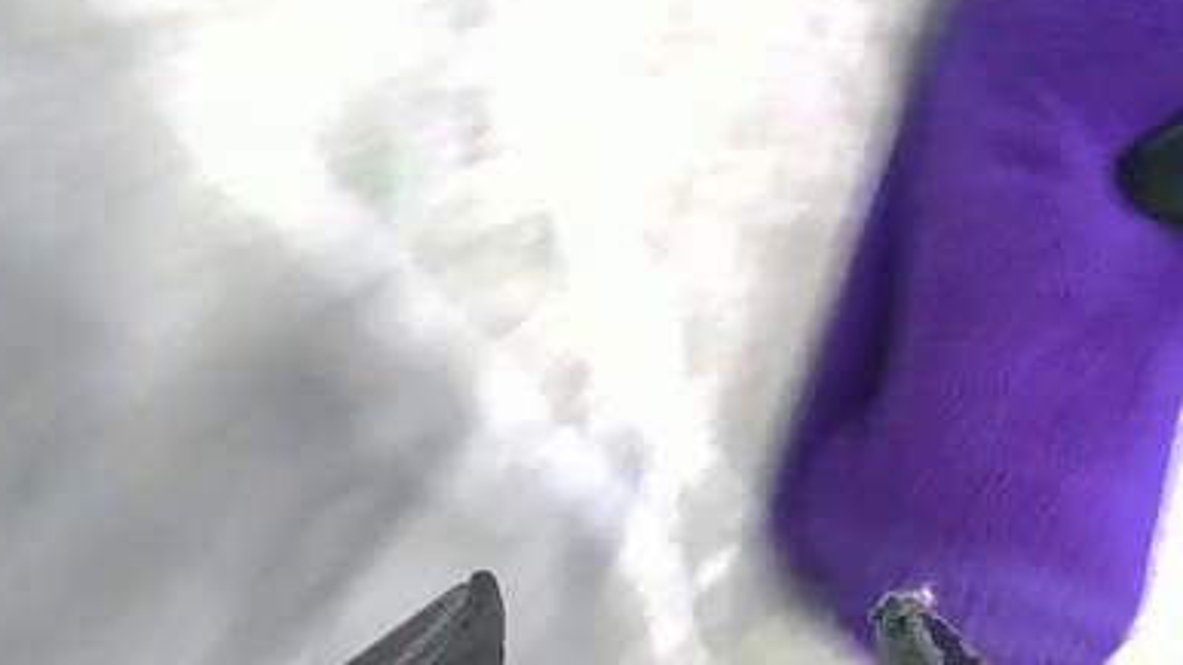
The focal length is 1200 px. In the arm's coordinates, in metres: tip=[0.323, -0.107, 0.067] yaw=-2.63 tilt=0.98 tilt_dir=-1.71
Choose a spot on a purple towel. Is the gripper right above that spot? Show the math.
Purple towel: pixel (976, 461)
Spot straight below the gripper: (456, 540)
Offset right in the picture ≈ 0.072 m
Offset up in the picture ≈ 0.012 m
Picture right, in the arm's axes = (cos(yaw), sin(yaw)) = (cos(-2.63), sin(-2.63)) = (-0.872, -0.490)
Picture up, in the arm's axes = (-sin(yaw), cos(yaw)) = (0.490, -0.872)
Move = offset right × picture right + offset up × picture up = 0.072 × (-0.872, -0.490) + 0.012 × (0.490, -0.872) = (-0.057, -0.046) m
Goal = tip + move = (0.323, -0.107) + (-0.057, -0.046) = (0.266, -0.153) m
Distance to move = √((-0.057)² + (-0.046)²) = 0.073 m
Lined up (within 0.02 m)? 0.073 ≥ 0.02, so no
